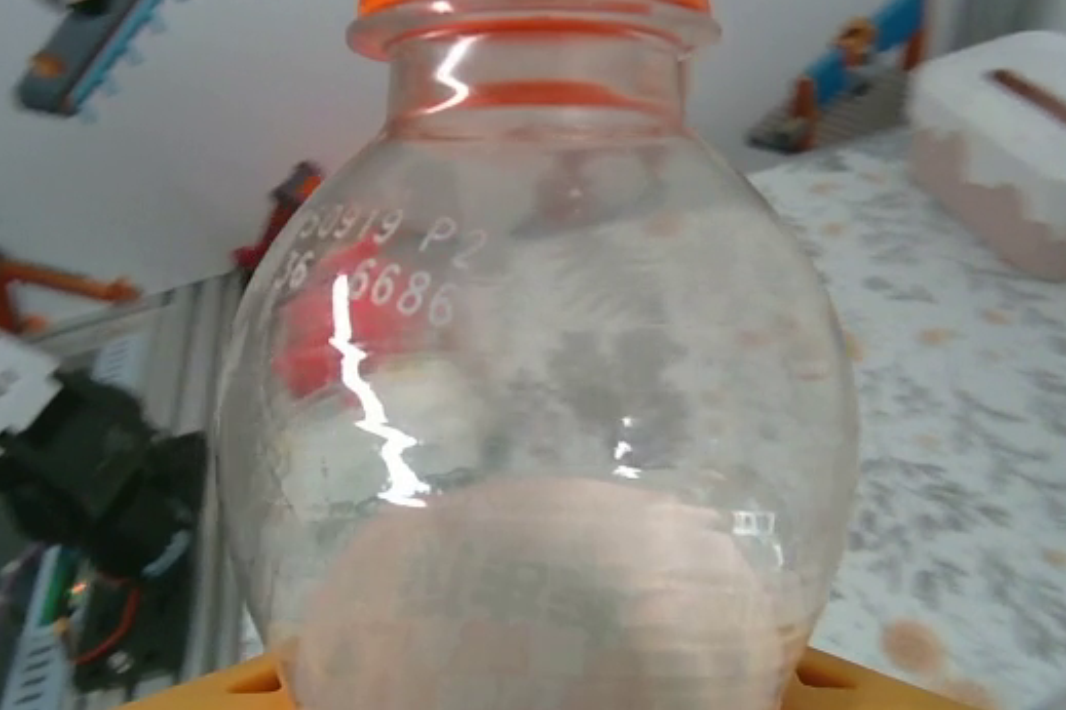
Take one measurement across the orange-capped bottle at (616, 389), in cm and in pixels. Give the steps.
Real size ≈ 5.0 cm
Edge pixels: (226, 389), (853, 389)
Size in pixels = 853 − 226 = 627 px
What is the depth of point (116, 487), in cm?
48.3
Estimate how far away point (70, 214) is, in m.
0.72
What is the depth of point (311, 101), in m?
0.69
